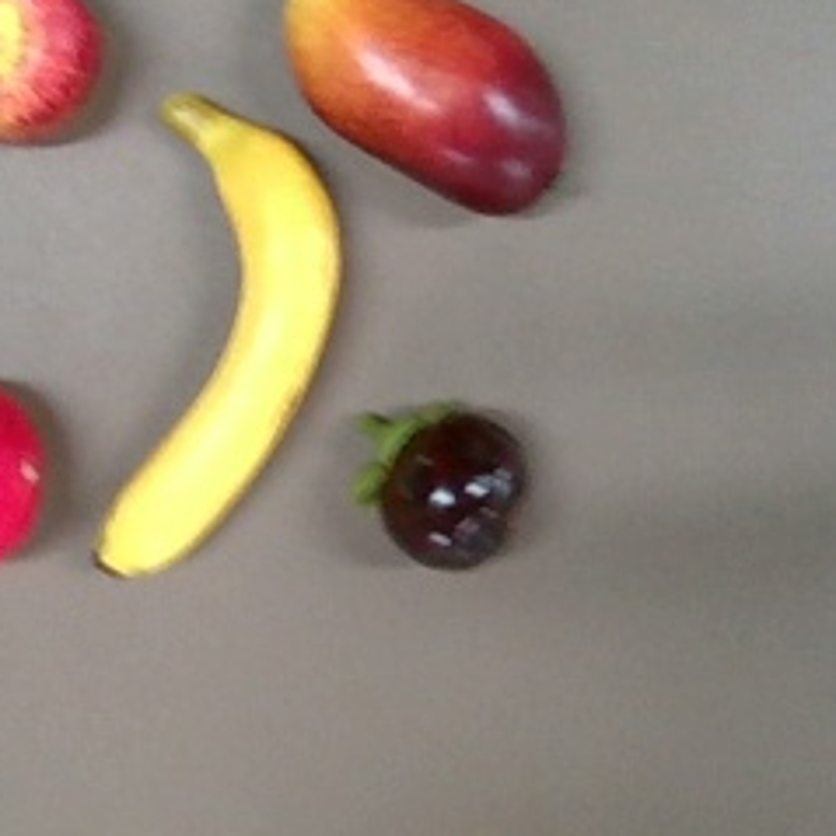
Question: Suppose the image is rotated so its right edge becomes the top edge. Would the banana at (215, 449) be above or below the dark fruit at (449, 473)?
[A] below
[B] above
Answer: A

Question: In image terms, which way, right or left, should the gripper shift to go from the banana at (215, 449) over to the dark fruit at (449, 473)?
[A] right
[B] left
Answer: A

